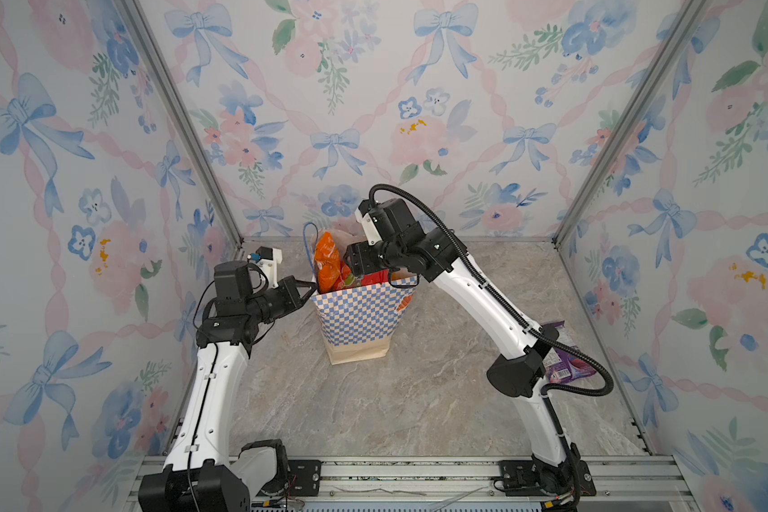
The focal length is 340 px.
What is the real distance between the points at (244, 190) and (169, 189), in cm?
25.5
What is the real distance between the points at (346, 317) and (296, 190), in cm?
53.2
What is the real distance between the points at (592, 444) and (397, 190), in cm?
76.9
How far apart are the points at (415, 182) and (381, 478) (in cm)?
83.8
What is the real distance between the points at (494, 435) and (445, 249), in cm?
53.9
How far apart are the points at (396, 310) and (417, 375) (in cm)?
19.9
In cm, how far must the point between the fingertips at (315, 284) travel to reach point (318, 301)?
4.1
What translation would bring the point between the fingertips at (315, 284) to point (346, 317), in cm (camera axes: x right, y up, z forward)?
6.9, -7.6, 2.3
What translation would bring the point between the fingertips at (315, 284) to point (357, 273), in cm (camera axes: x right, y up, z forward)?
10.0, 2.6, -6.6
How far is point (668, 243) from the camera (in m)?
0.801
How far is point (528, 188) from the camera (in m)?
1.113
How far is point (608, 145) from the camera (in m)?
0.970
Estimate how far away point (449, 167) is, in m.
1.051
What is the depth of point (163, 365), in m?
0.840
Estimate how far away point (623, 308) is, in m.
0.950
